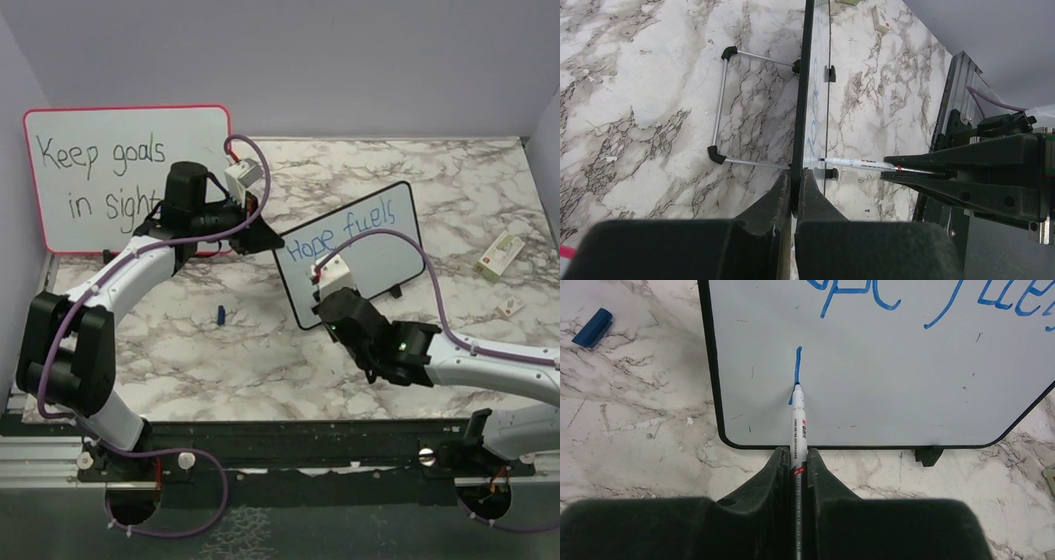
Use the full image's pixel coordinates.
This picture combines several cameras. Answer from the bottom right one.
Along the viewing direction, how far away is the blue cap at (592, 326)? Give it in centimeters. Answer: Approx. 23.5cm.
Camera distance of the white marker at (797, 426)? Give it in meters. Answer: Approx. 0.158m.
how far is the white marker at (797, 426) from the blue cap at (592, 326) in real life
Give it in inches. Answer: Approx. 9.1in.
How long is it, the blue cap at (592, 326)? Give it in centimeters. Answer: Approx. 4.1cm.
